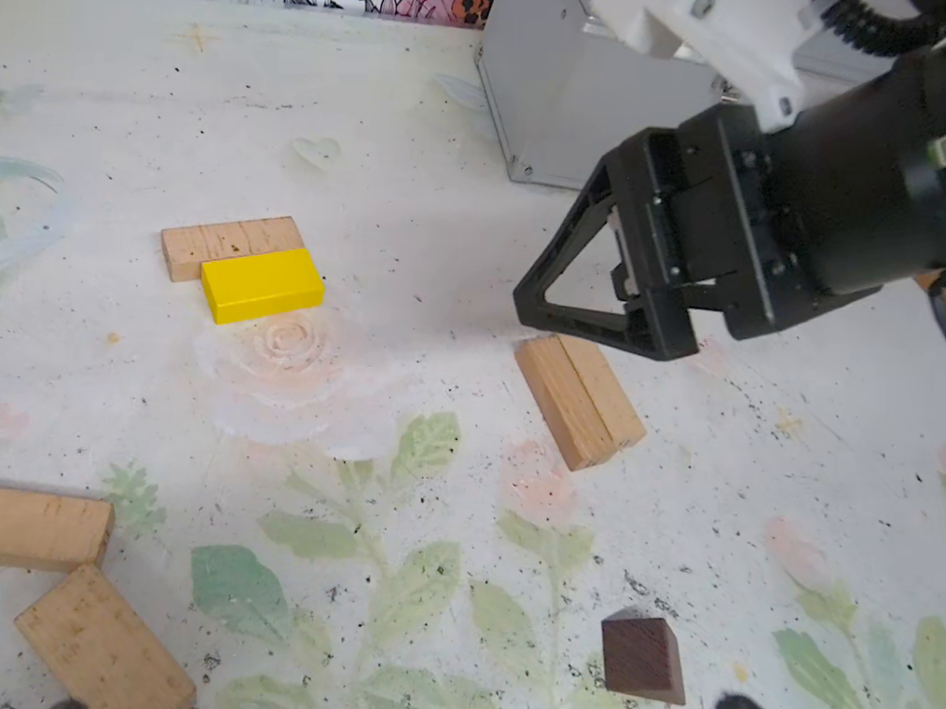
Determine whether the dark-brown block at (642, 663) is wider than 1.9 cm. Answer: Yes
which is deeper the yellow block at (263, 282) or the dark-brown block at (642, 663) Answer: The yellow block
